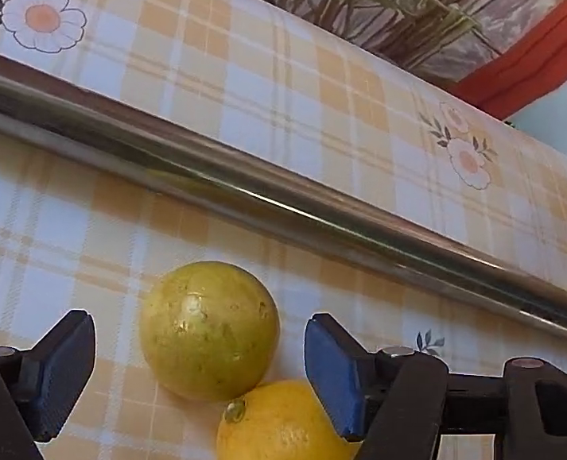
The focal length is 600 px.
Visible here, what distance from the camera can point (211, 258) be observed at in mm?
236

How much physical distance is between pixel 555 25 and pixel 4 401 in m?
0.690

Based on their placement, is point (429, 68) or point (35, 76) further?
point (429, 68)

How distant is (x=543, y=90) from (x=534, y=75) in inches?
1.32

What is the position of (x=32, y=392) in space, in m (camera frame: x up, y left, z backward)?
(-0.029, 0.043, -0.095)

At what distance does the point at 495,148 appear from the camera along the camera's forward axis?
15.99 inches

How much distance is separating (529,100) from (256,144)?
0.563m

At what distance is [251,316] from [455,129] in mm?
251

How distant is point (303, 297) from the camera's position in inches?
10.05

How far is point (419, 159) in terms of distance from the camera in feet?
1.129

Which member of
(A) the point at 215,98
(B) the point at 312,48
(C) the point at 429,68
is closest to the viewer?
(A) the point at 215,98

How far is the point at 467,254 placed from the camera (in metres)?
0.284

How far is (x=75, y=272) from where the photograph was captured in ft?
0.662

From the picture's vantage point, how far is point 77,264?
0.668 ft

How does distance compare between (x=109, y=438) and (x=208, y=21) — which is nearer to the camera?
(x=109, y=438)

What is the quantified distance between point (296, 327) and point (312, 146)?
0.096 meters

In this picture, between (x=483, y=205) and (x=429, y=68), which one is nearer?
(x=483, y=205)

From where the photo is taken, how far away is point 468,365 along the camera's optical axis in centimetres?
29.8

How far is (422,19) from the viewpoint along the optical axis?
0.633 metres

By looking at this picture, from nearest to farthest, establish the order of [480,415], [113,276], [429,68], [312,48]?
1. [480,415]
2. [113,276]
3. [312,48]
4. [429,68]

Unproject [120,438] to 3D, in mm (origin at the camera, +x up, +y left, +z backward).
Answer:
(-72, 53, -188)

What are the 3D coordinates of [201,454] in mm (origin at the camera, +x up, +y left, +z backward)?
(-81, 27, -203)

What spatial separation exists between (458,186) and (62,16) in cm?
24.4
